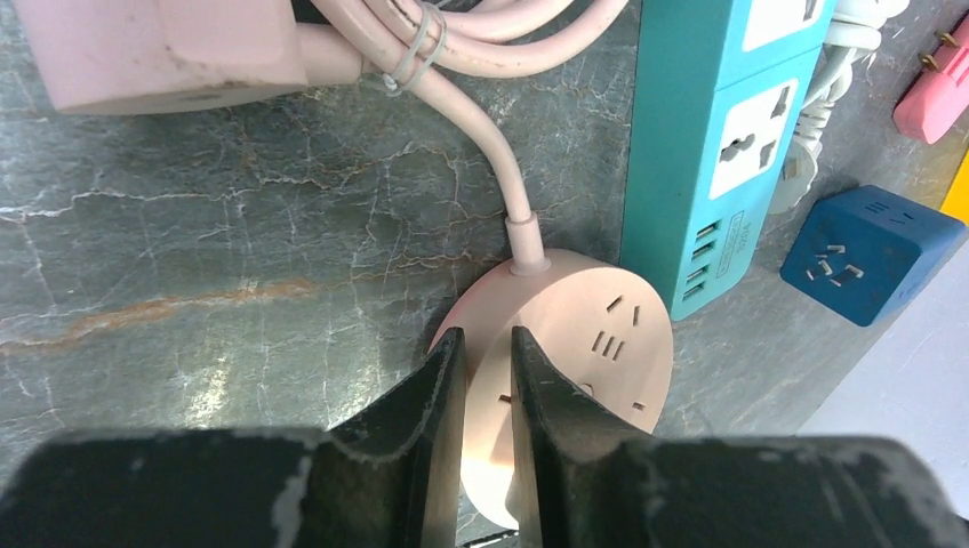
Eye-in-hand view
Looking at this frame, how far are the fingertips from the teal power strip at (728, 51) (mm)? A rough figure will do. Answer in JSON.
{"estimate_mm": 104}
